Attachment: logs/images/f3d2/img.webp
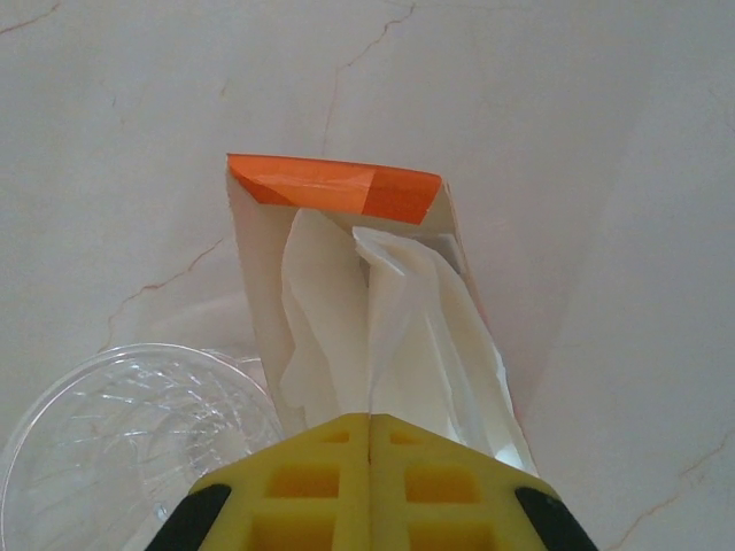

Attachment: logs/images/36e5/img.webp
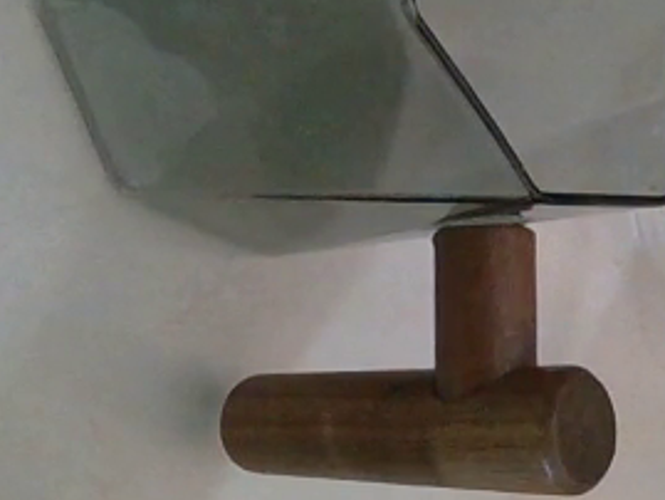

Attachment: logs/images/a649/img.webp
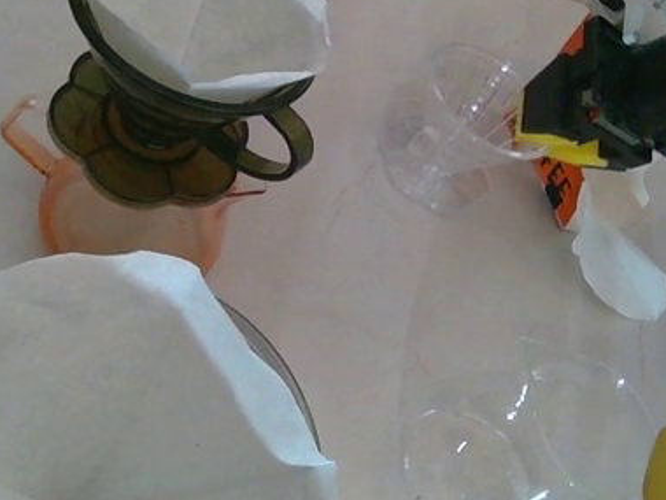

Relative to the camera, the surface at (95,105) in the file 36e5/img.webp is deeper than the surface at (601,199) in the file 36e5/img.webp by 4.7 cm.
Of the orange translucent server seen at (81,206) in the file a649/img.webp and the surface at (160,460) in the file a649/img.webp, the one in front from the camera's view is the surface at (160,460) in the file a649/img.webp.
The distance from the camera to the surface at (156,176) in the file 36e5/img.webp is 18.4 cm.
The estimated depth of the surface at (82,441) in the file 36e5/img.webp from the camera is 19.4 cm.
